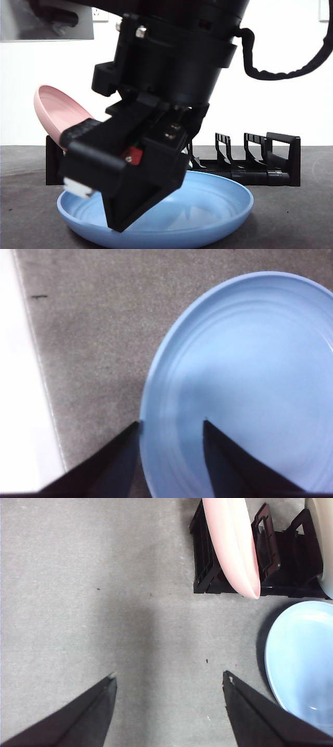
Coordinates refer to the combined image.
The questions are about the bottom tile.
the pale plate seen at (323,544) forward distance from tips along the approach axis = 7.8 inches
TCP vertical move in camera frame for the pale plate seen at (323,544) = up
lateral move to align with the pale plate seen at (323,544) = 7.3 inches to the right
